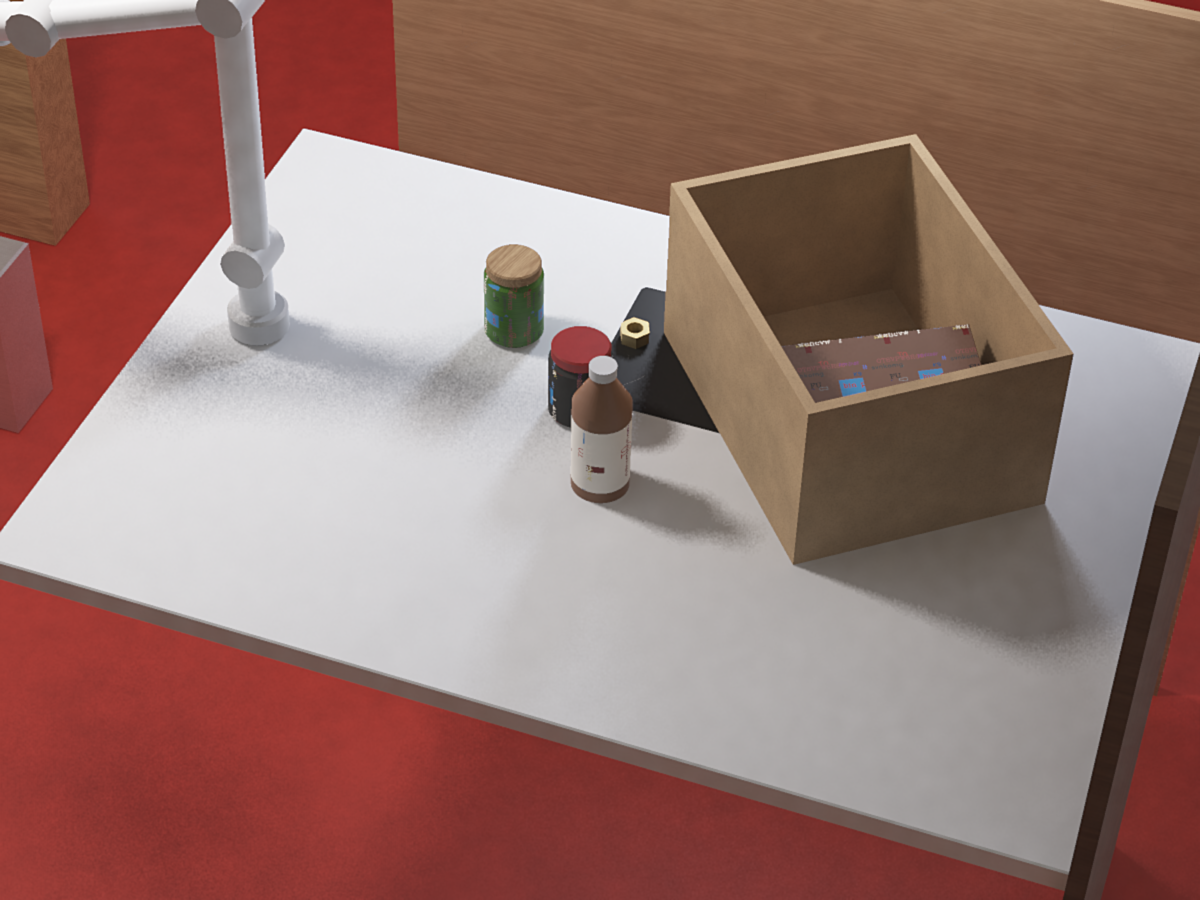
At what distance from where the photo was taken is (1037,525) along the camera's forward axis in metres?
2.856

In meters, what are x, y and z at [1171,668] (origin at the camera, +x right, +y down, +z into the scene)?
(0.869, 0.332, 3.979)

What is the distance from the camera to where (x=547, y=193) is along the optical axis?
3265 mm

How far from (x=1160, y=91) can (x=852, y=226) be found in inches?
19.09

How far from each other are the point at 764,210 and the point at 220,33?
2.138 feet

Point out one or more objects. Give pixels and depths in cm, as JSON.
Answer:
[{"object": "bottle", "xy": [601, 435], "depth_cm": 279.7}]

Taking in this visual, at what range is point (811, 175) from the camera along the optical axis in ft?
9.747

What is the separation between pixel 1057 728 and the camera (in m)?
2.645

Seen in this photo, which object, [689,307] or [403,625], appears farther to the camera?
[689,307]

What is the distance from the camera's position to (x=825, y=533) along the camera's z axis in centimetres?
278.8

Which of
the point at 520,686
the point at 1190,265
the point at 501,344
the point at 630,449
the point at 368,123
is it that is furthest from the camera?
the point at 368,123

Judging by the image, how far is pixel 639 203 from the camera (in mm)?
3658

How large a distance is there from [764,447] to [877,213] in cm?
38.9

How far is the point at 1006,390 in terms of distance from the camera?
107.55 inches

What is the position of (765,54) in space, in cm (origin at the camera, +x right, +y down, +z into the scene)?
(21.6, -51.6, 341.7)

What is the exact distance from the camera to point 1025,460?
2819 millimetres

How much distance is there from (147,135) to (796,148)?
1.800m

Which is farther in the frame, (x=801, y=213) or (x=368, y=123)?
(x=368, y=123)
